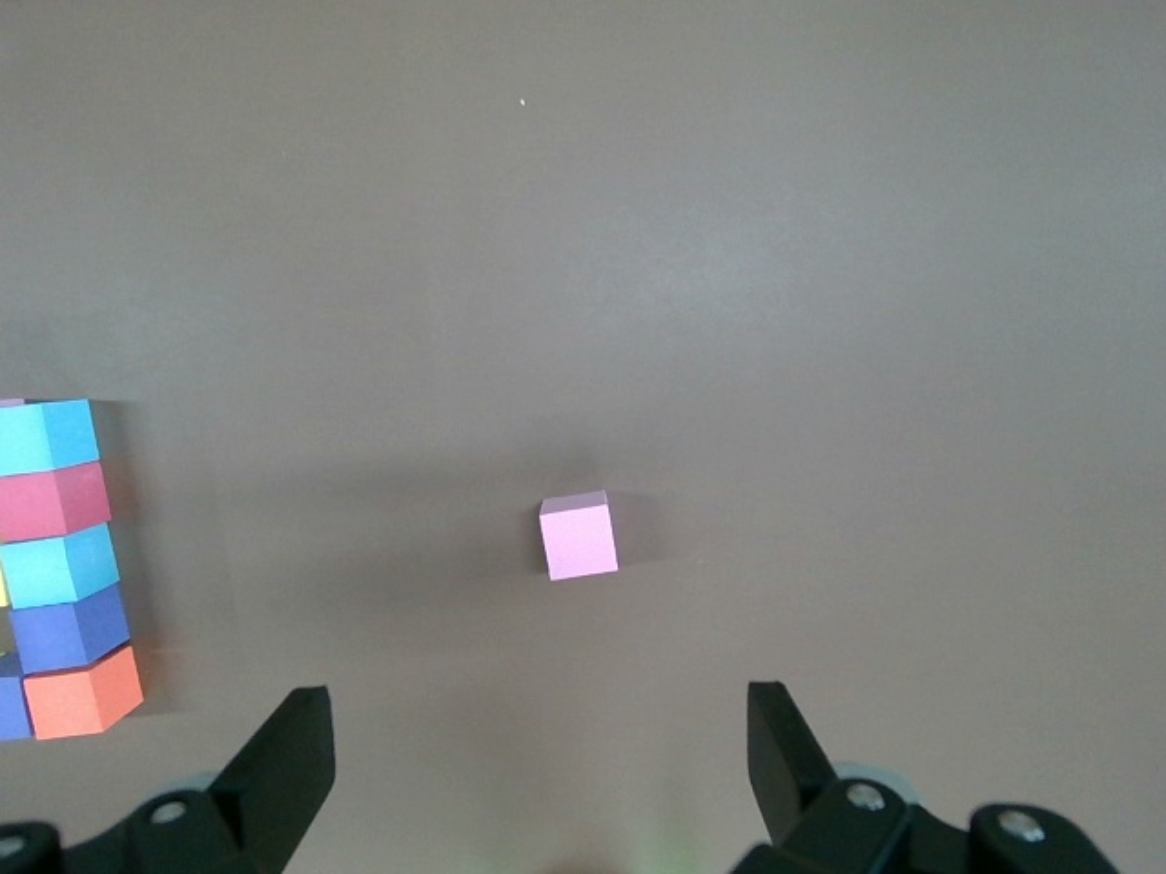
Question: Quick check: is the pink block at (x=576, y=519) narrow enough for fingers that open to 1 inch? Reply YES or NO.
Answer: NO

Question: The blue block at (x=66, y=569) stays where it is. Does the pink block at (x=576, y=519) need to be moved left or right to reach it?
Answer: Left

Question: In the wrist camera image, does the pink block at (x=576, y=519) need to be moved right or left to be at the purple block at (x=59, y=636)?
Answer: Left

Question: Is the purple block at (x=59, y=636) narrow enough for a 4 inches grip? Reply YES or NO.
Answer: YES

